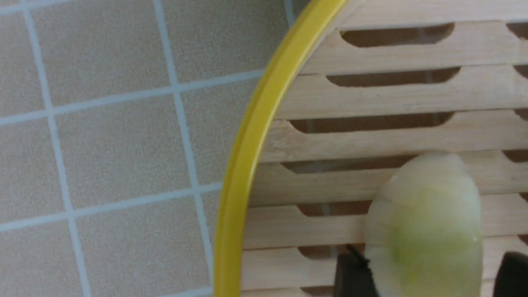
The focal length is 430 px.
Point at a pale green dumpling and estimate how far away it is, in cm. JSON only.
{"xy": [423, 223], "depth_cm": 13.3}
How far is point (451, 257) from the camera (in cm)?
12.8
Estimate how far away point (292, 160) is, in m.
0.146
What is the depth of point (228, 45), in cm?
16.8
